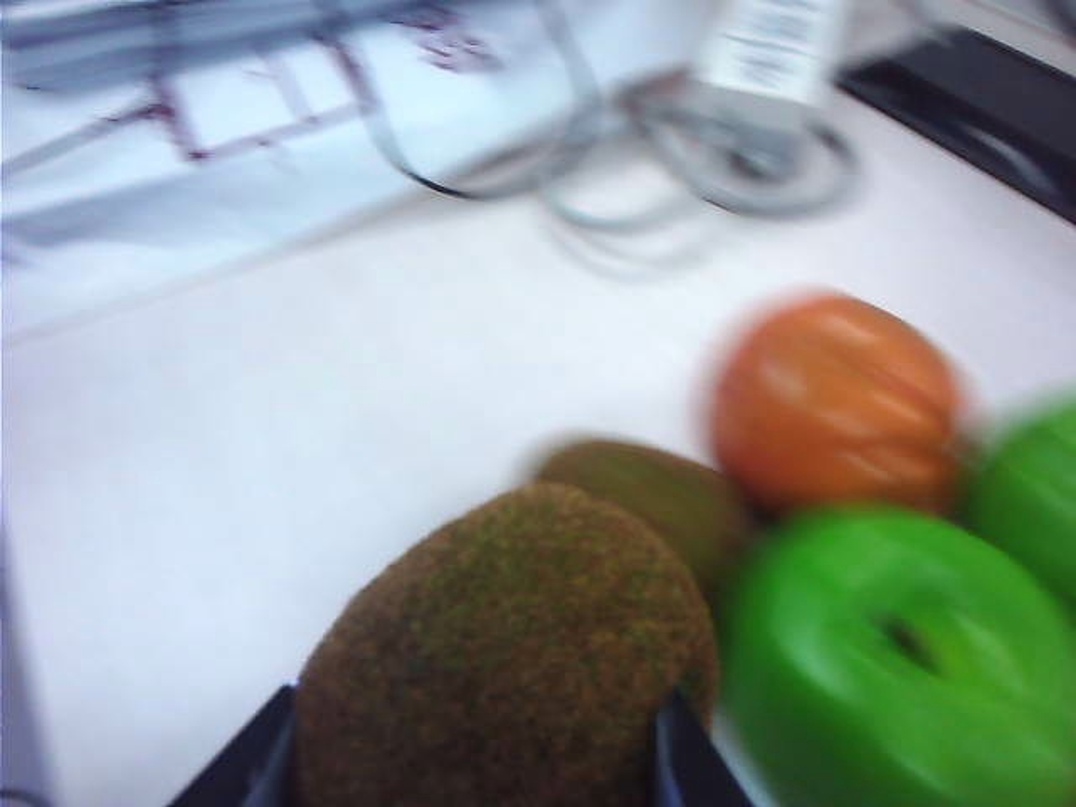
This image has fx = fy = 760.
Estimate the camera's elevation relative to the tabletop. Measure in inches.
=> approximately 9.1 in
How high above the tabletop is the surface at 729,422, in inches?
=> approximately 2.0 in
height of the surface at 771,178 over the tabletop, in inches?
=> approximately 0.0 in
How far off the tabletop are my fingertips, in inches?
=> approximately 5.2 in
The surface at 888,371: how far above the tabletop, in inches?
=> approximately 2.8 in
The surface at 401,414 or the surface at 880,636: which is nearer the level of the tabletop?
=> the surface at 401,414
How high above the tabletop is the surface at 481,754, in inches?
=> approximately 5.4 in
